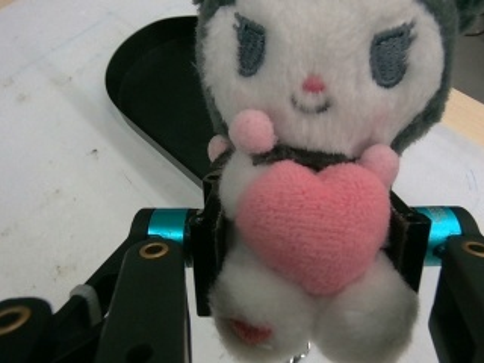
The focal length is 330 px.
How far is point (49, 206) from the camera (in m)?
0.296
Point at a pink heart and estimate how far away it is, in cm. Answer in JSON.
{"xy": [312, 220], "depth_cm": 6.4}
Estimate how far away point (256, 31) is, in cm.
6.6
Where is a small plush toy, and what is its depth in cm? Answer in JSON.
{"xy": [322, 70], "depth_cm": 6.6}
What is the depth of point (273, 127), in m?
0.072
